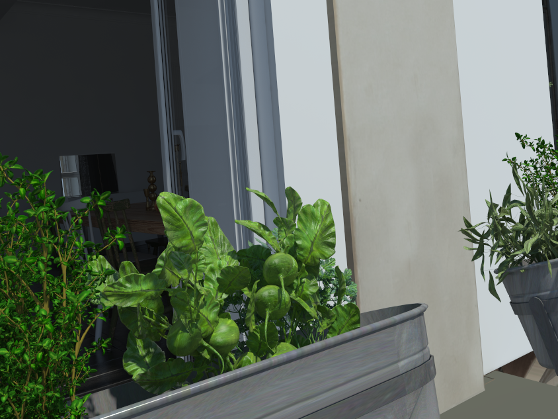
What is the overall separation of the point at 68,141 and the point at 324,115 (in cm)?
609

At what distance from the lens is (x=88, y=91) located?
24.4 feet

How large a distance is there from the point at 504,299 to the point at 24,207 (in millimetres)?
6023

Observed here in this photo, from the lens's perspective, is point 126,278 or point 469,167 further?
point 469,167

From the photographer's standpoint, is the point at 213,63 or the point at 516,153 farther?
the point at 213,63

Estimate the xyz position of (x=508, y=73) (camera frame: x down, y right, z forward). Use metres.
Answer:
(-0.62, 1.05, 2.58)

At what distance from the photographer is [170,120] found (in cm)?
1375

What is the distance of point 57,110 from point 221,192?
8175 mm

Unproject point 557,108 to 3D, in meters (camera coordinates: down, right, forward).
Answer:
(-0.55, 1.53, 3.12)

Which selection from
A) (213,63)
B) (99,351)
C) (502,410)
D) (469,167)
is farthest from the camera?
(213,63)

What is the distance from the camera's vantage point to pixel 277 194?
1.87 m

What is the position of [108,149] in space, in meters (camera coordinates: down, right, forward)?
(-0.78, -2.21, 7.62)

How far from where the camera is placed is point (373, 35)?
1.93m

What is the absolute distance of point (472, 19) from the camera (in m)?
2.42

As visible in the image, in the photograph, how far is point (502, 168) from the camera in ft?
8.38

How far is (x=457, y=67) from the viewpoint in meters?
2.21

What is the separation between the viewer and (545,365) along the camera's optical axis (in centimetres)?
88

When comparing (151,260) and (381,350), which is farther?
(151,260)

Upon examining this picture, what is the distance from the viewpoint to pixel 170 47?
1435cm

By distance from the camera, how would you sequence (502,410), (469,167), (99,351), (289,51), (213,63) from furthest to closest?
(213,63) → (99,351) → (469,167) → (502,410) → (289,51)

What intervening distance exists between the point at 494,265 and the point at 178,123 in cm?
1244

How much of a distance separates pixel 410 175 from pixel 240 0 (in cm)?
84

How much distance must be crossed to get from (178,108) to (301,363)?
14272 millimetres
